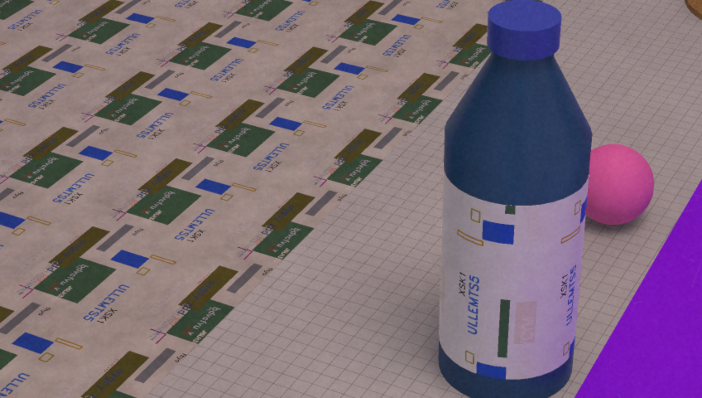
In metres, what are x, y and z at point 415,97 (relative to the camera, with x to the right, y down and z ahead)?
(0.119, -0.187, 2.856)

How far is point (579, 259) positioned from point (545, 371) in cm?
5.4

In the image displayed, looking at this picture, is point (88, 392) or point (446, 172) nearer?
point (446, 172)

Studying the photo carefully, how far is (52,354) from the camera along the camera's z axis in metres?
2.213

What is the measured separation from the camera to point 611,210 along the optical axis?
804 millimetres

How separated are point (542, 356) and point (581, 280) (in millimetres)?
103

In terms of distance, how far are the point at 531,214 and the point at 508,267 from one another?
2.8 centimetres

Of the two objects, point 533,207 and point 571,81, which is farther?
point 571,81

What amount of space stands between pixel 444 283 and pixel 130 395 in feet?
4.924

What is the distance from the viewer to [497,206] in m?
0.646

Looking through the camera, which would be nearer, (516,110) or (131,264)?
(516,110)

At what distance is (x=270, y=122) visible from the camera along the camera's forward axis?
278.2 cm

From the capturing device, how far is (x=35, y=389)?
214.6 centimetres

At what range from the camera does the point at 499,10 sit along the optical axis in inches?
25.05

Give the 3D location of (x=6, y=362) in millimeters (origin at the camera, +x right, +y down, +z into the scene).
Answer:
(-490, 232, 2197)

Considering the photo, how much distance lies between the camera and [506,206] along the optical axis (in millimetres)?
645

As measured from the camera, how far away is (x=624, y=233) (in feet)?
2.689
